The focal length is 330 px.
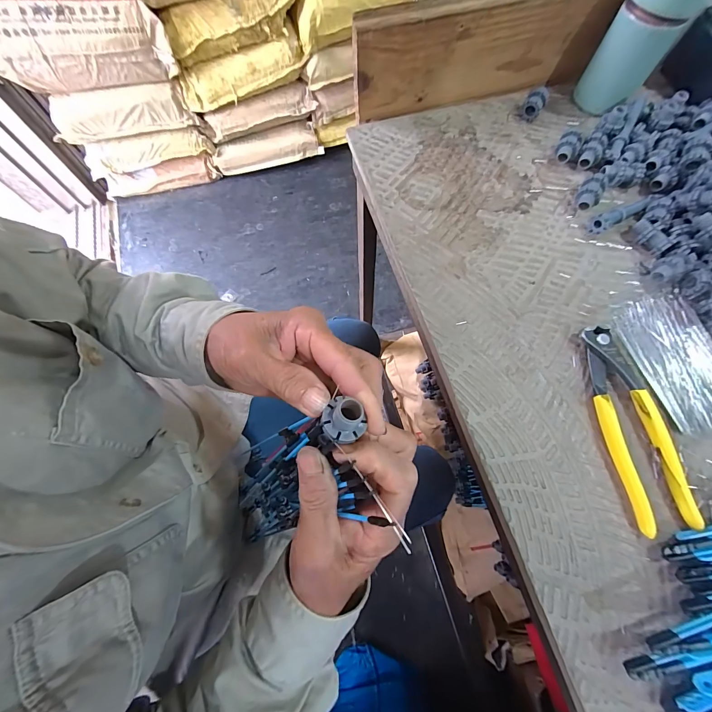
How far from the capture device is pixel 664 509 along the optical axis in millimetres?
260

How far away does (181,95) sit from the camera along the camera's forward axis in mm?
1076

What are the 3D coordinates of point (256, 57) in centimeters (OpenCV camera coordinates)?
(-31.2, -93.4, 104.7)

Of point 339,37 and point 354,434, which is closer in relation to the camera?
point 354,434

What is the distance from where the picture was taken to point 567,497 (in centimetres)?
26.3

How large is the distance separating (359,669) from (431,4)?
3.852 feet

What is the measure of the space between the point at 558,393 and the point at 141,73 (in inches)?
54.30

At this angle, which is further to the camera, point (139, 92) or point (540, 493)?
point (139, 92)

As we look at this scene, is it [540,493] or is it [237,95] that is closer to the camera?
[540,493]

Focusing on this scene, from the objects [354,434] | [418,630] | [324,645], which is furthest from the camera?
[418,630]

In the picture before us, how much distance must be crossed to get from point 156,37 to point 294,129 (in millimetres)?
460

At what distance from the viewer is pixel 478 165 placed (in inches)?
15.07

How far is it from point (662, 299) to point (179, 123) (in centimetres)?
139.4

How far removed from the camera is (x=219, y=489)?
0.36 metres

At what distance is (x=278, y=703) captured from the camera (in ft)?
0.69

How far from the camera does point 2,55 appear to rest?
858mm

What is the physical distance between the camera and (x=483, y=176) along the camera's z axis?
1.234ft

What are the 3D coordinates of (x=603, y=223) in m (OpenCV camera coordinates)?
(0.247, -0.132, 0.334)

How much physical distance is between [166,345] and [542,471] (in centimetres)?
30.5

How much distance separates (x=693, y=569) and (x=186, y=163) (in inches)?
62.36

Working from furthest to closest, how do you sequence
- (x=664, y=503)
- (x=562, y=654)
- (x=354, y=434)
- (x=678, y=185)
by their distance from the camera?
(x=678, y=185) → (x=664, y=503) → (x=562, y=654) → (x=354, y=434)

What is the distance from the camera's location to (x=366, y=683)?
773 mm

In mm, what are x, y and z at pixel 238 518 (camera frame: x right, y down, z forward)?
(-134, 186, 383)
